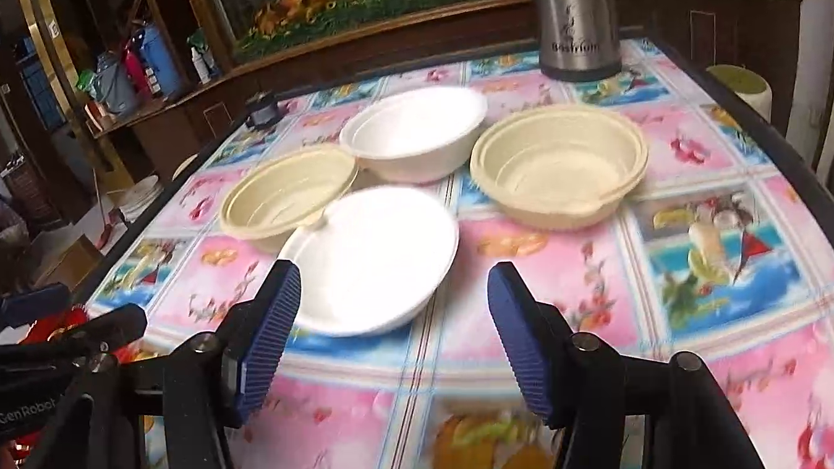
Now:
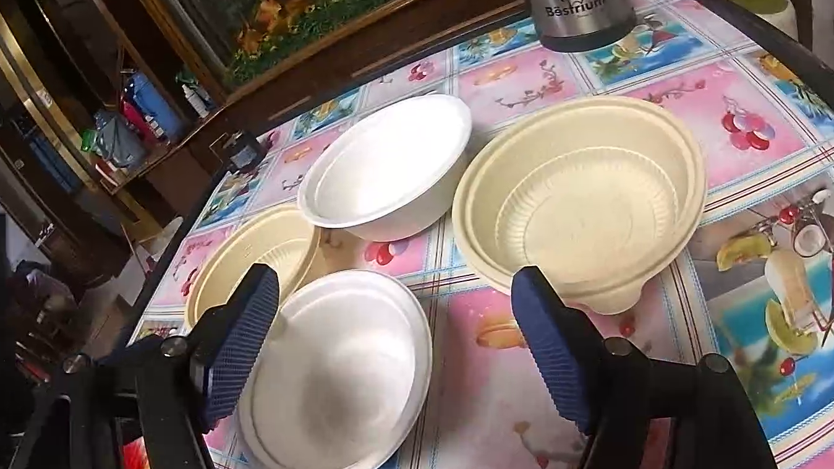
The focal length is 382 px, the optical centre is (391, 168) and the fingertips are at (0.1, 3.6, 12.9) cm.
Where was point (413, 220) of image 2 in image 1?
[432, 169]
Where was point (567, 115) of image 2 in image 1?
[561, 115]
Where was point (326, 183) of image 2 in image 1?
[364, 130]
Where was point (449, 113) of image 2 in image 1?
[470, 98]
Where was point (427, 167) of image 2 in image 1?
[449, 132]
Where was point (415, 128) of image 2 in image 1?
[439, 107]
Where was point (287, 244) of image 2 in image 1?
[316, 179]
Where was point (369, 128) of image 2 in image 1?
[403, 99]
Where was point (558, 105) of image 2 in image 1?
[555, 107]
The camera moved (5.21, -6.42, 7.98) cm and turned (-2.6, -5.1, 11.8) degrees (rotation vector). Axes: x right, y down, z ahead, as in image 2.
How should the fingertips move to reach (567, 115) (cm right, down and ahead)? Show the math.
In image 1: (561, 115)
Lens distortion: too large to triangulate
Depth by eye ≈ 23.4 cm
Right of the camera ≈ 11.8 cm
Down from the camera ≈ -3.5 cm
From the fingertips = (right, down, depth) - fingertips = (11.8, -3.5, 23.4) - (0.1, 3.6, 12.9) = (11.7, -7.1, 10.5) cm
Between the fingers? no
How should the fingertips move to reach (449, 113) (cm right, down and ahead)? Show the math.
In image 1: (470, 98)
Lens distortion: small
Corrected for the turn = (470, 98) rotated by (2.6, 5.1, -11.8) degrees = (489, 60)
Shift in y = 60 - 113 = -53 px
Pixels from centre = 60 - 168 = -108 px
Depth = (focal length × move down - pixels from centre × move ahead) / shift = (382 × (-6.42) - (-108) × 7.98) / (-53) = (-2452.44 - (-861.84)) / (-53) = -1590.6 / (-53) = 30.0 cm
Right of the camera = (x - centre x) × depth / focal length = (449 - 391) × 30.0 / 382 = 4.6 cm
Down from the camera = (y - centre y) × depth / focal length = (113 - 168) × 30.0 / 382 = -4.3 cm
From the fingertips = (right, down, depth) - fingertips = (4.6, -4.3, 30.0) - (0.1, 3.6, 12.9) = (4.5, -7.9, 17.1) cm
Between the fingers? no
